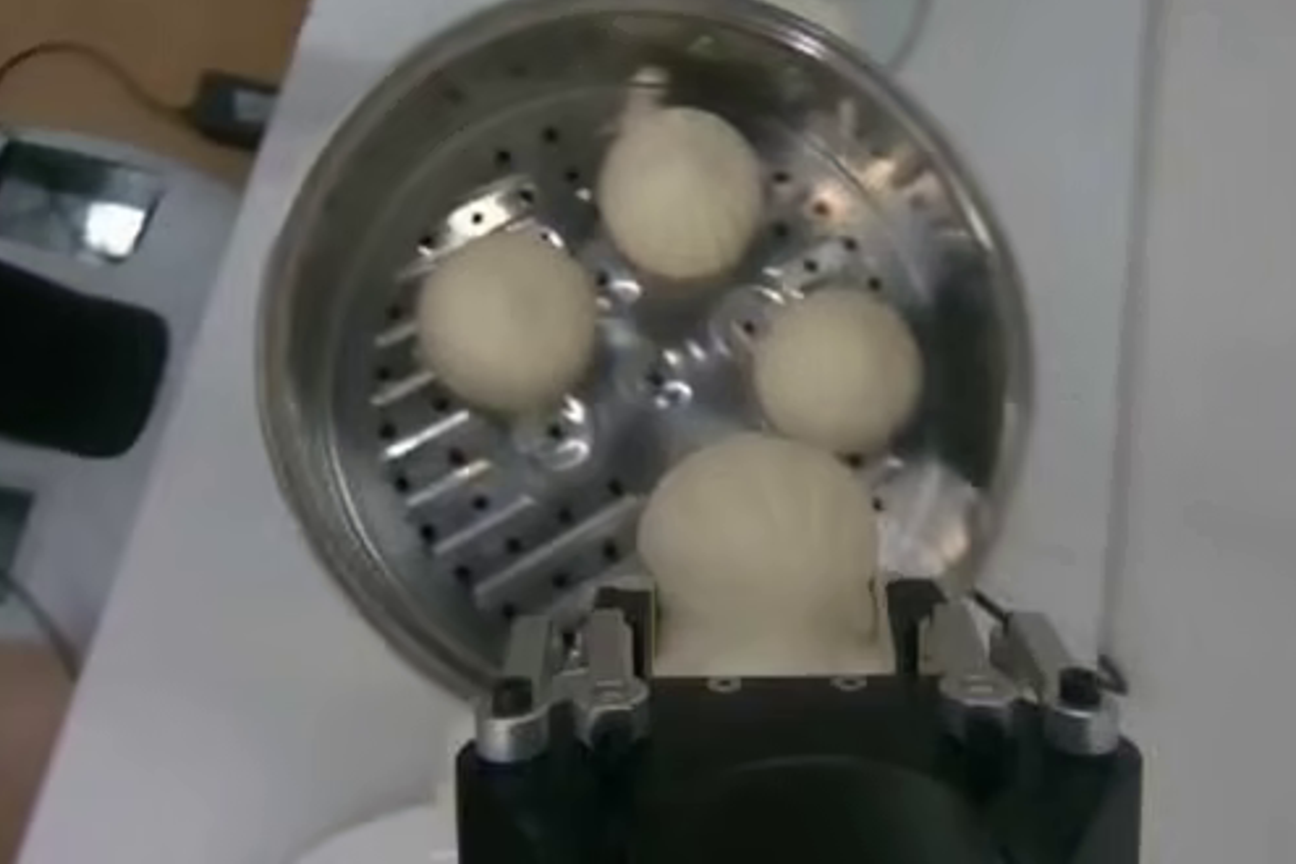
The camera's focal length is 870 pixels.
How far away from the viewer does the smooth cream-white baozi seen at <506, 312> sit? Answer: It's 34.4 centimetres away.
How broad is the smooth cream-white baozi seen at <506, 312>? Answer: That'd be about 7.3 centimetres.
